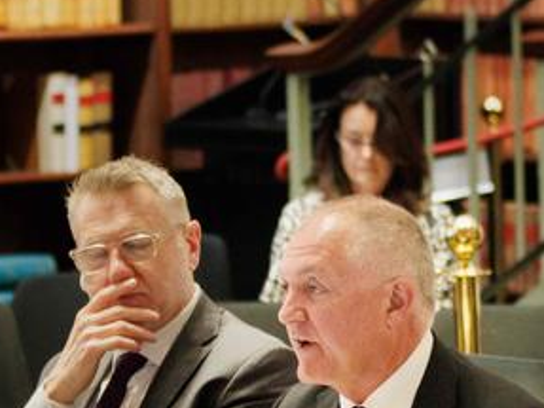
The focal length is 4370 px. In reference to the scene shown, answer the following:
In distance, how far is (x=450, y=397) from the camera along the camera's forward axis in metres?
6.05

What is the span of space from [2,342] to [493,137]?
9.40 feet

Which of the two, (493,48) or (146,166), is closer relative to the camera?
(146,166)

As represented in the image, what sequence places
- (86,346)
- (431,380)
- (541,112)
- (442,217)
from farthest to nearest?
(541,112)
(442,217)
(86,346)
(431,380)

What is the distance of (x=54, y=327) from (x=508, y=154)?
3494 millimetres

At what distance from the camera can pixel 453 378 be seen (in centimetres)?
609

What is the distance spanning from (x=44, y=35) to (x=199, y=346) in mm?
6786

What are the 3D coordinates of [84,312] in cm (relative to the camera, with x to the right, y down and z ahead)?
(-32, 18, 739)

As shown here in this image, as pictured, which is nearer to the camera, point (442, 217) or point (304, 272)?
point (304, 272)

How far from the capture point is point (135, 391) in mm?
7391

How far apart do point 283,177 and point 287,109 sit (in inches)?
9.6

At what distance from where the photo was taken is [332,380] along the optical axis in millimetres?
6240

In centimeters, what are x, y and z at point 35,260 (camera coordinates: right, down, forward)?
(-76, 18, 1396)

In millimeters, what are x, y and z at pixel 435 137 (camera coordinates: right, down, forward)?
(510, -207, 13692)

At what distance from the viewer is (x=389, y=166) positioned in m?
11.7

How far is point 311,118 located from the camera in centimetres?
1336

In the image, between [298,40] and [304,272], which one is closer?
[304,272]

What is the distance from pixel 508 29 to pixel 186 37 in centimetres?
141

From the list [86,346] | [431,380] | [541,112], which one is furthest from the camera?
[541,112]

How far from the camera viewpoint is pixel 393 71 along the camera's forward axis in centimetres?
1395

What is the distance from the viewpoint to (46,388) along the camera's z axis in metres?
7.45

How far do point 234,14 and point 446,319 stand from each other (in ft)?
20.5

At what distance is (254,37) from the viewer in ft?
50.2
